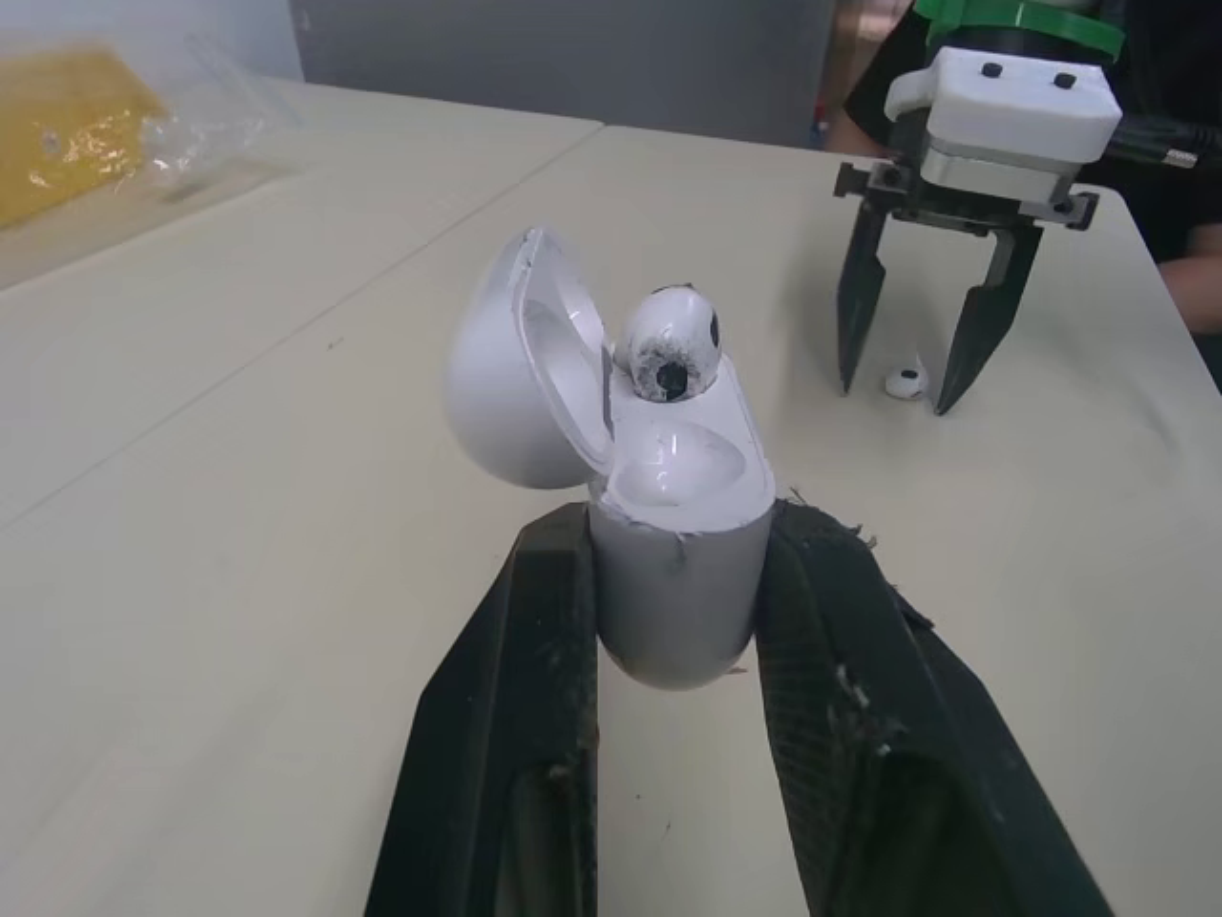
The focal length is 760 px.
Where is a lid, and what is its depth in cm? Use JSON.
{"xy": [527, 362], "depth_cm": 7.5}
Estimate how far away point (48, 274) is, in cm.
38.6
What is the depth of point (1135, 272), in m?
0.410
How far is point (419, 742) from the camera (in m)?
0.062
